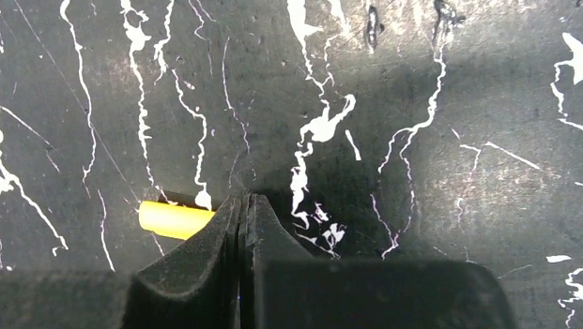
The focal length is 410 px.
dist the short yellow plastic cap located at (170, 219) to the surface at (563, 104):
14 cm.
Euclidean distance the surface at (184, 67) to the surface at (284, 233):
8 cm.
the short yellow plastic cap located at (170, 219) depth:
16 cm.
est. distance the surface at (522, 267) to the surface at (531, 23):
8 cm.
depth at the surface at (563, 104):
13 cm.
Distance (the surface at (22, 127), the surface at (19, 247)):
6 cm.
estimated depth of the surface at (22, 127):
18 cm.
depth to the surface at (184, 67):
15 cm.
